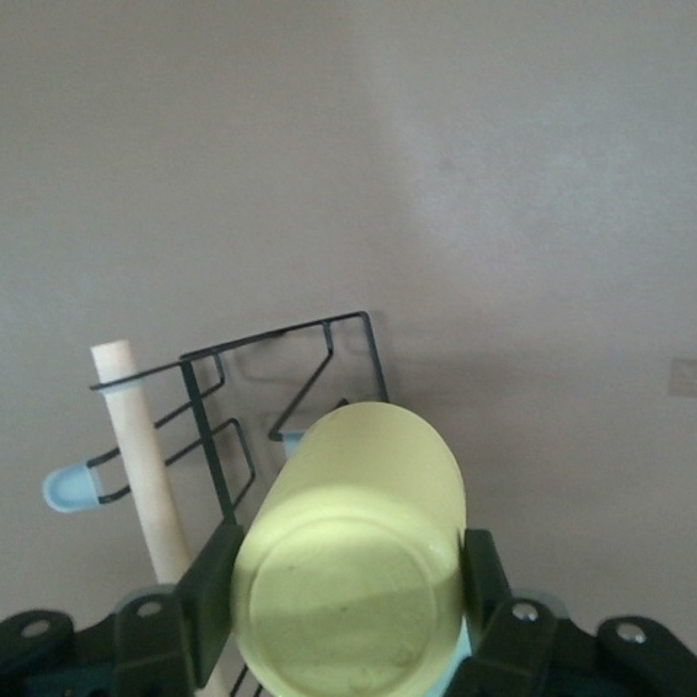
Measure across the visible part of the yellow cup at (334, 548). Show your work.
Real size ~ 5.4 cm
Endpoints: (240, 548), (462, 548)
Apparent size = 462 - 240 = 222 px
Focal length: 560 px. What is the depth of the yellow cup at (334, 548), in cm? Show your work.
Distance from the camera = focal length * real size / apparent size = 560 * 5.4 / 222 = 13.6 cm
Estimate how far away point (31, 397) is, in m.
0.402
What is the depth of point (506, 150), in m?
0.337
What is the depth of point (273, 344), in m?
0.372
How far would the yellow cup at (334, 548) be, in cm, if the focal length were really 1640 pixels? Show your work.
Distance from the camera = focal length * real size / apparent size = 1640 * 5.4 / 222 = 39.9 cm
